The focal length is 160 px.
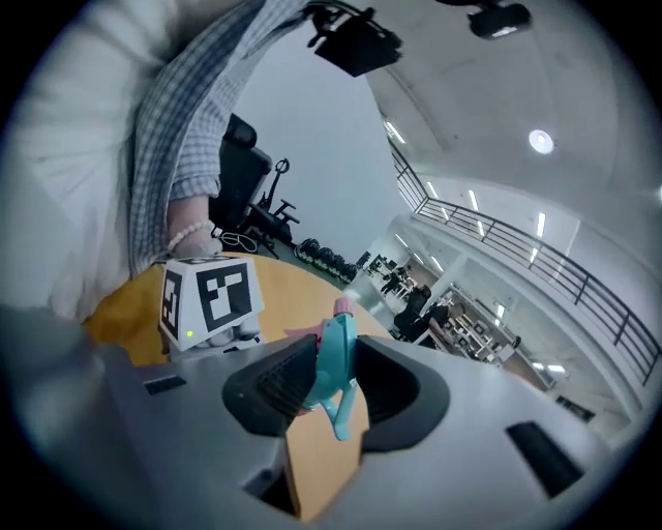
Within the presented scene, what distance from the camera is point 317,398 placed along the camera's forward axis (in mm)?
96

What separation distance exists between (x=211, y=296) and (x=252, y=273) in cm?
4.8

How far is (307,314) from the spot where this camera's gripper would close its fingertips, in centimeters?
38.8

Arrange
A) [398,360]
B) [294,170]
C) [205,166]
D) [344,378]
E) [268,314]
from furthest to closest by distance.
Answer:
[294,170], [268,314], [205,166], [344,378], [398,360]

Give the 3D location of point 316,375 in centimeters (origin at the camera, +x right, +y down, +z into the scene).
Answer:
(-1.3, 8.2, 9.8)

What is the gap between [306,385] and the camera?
88mm

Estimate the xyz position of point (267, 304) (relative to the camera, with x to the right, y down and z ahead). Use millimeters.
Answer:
(-175, 114, 382)

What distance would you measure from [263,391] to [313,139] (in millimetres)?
2796

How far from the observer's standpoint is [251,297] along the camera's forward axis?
14.8 centimetres

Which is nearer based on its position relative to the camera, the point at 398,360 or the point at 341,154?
the point at 398,360

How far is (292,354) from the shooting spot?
7.6 centimetres

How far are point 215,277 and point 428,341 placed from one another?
276.3 cm

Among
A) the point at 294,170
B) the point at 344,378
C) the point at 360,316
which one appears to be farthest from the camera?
the point at 294,170

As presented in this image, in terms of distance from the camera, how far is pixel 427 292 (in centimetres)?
276.9

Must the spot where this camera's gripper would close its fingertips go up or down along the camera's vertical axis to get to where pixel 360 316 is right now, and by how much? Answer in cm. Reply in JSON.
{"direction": "down", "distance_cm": 21.0}

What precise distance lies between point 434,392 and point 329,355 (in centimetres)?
7.1

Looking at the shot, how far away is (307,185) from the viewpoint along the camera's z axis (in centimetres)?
244.2

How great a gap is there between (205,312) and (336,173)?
2.906 metres

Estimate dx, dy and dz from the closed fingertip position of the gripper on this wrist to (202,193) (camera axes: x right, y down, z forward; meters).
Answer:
(-0.154, -0.136, 0.041)

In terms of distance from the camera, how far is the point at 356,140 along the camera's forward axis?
7.617ft

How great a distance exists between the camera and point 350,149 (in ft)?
7.795

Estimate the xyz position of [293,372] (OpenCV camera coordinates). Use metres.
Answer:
(-0.023, 0.062, 0.075)

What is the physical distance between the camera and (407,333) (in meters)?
2.369

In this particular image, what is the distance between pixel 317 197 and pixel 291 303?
2512 mm

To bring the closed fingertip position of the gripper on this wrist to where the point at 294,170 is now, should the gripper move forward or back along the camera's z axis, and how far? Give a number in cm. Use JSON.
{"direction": "forward", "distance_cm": 209.3}

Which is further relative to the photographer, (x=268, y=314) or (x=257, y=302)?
(x=268, y=314)

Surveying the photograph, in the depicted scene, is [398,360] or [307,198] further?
[307,198]
